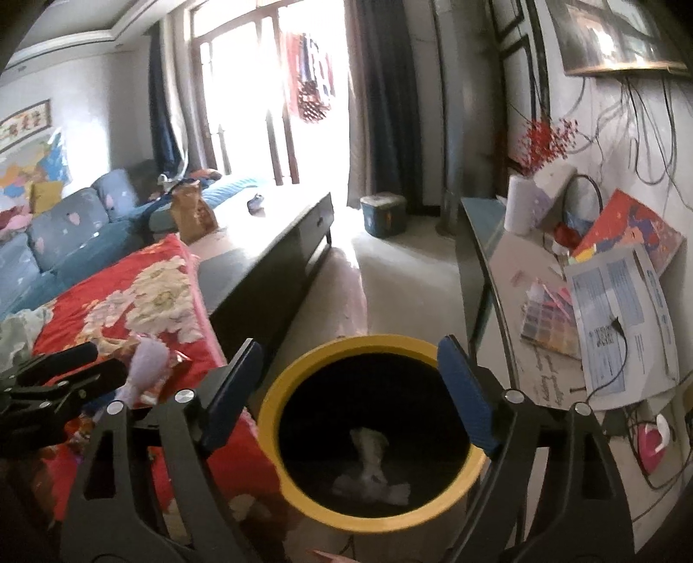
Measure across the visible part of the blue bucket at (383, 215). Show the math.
Actual size: about 30.7 cm
Edges: (363, 219), (406, 210)
Apparent size = sqrt((406 - 363)^2 + (219 - 210)^2) = 44 px
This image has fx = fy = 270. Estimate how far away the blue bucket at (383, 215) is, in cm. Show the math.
Depth = focal length * actual size / apparent size = 270 * 30.7 / 44 = 188.4 cm
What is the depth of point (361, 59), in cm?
142.6
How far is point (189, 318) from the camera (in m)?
0.349
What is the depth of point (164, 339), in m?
0.323
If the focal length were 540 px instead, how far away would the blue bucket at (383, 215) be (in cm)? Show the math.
Depth = focal length * actual size / apparent size = 540 * 30.7 / 44 = 376.8 cm
